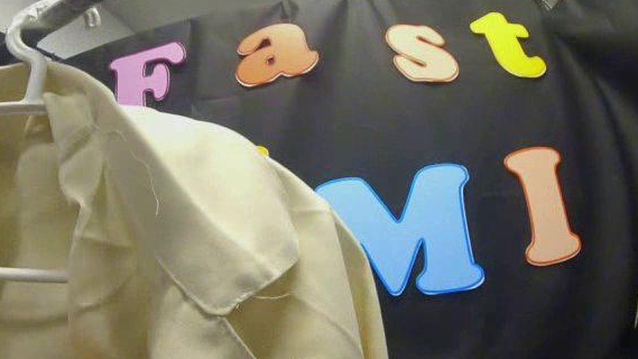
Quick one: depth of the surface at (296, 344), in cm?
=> Relative to the camera, the surface at (296, 344) sits at a depth of 14.7 centimetres.
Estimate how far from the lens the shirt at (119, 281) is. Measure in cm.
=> From the lens, the shirt at (119, 281) is about 12.2 centimetres away.
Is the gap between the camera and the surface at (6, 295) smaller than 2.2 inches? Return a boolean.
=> False
